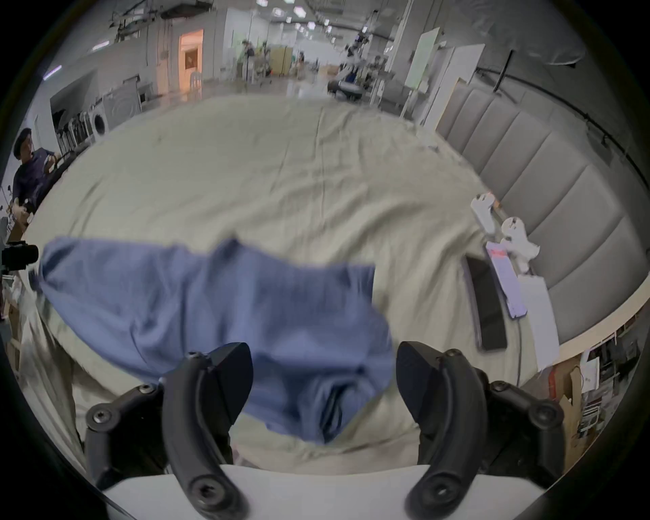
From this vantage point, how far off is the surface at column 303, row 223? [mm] ~247 mm
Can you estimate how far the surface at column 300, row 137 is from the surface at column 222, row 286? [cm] ~39.3 cm
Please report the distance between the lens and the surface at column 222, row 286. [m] ~0.177 m
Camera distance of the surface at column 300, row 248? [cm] ~22.6 cm
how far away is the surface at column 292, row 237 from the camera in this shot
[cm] ~23.2 cm
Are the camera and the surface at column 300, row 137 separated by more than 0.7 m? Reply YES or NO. NO
